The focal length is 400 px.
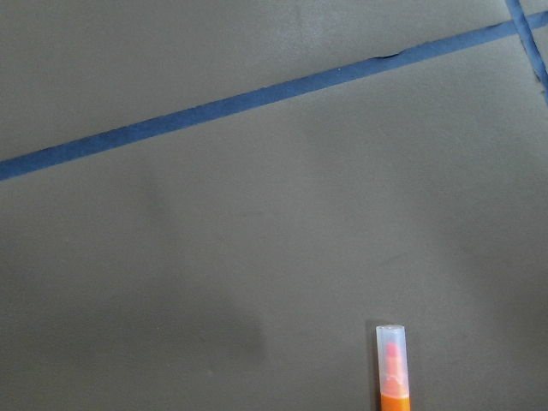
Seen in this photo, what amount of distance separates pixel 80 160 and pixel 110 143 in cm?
1.8

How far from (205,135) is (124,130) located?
0.045 meters

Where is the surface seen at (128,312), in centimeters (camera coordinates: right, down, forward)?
(-7.8, 5.5, 21.1)

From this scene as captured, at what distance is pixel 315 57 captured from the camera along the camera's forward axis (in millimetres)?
242

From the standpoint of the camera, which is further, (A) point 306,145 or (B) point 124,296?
(A) point 306,145

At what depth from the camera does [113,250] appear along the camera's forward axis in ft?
0.701

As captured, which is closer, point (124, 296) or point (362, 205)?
point (124, 296)

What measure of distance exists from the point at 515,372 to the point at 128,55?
0.293m

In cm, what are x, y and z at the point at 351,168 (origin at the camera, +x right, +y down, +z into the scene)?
(4.6, -2.4, 23.8)

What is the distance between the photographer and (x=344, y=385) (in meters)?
0.222

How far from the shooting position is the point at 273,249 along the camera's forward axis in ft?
0.741

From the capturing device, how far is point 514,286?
0.243 metres

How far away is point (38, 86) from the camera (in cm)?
21.8

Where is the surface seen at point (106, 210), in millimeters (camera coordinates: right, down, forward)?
(-91, 1, 216)

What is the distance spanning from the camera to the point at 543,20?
26.9cm

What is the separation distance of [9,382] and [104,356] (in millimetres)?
47

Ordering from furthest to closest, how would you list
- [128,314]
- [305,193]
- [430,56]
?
[430,56] → [305,193] → [128,314]

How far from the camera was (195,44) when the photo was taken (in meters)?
0.233

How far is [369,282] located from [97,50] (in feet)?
0.671

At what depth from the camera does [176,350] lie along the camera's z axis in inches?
8.36

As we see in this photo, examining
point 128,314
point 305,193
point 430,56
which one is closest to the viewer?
point 128,314

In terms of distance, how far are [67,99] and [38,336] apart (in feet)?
0.416
